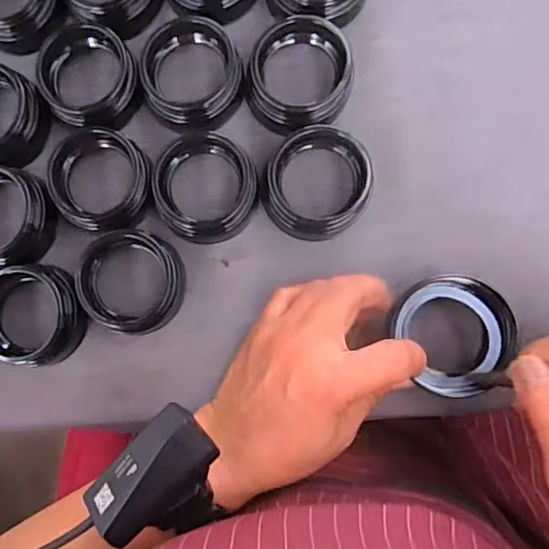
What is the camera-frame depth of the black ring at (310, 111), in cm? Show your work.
Edges: (292, 15), (292, 132)
Real size across the line of sight ≈ 7.3 cm
Size in pixels = 132 - 15 = 117 px
Focal length ≈ 540 px
Distance from the camera = focal length * real size / size in pixels = 540 * 7.3 / 117 = 33.7 cm
